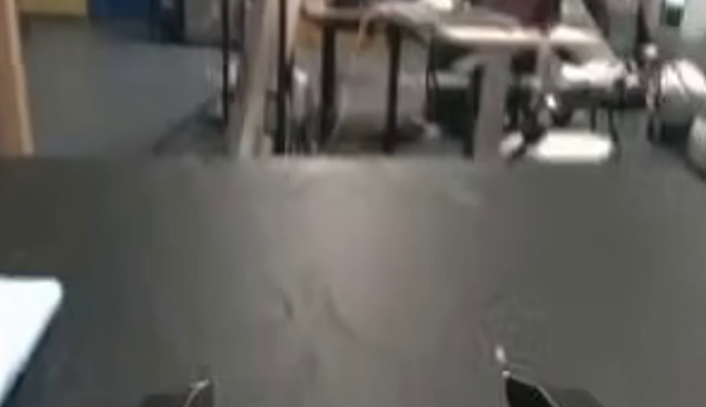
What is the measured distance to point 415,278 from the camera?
60.7 centimetres

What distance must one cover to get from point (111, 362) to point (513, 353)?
24.8cm

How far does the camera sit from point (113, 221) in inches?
26.94

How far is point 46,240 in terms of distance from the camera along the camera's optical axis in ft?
2.074

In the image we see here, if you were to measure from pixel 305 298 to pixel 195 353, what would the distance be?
10.7 centimetres

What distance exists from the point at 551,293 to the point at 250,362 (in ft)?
0.807

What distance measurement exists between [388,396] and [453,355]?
2.72 inches

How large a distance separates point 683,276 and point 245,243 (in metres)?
0.356

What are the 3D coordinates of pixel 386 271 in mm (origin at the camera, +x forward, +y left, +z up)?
(619, -26, -53)

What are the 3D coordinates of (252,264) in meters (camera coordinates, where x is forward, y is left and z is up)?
(0.615, 0.079, -0.048)

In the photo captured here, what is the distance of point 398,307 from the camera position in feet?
1.841

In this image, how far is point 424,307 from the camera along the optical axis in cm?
56.3

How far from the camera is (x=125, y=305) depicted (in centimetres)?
53.7

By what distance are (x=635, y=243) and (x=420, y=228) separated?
0.190 metres

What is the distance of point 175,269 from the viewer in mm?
600

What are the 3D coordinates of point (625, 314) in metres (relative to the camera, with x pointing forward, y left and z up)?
(0.567, -0.194, -0.079)

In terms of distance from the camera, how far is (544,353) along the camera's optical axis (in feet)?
1.656

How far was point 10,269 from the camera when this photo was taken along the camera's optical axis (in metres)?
0.575
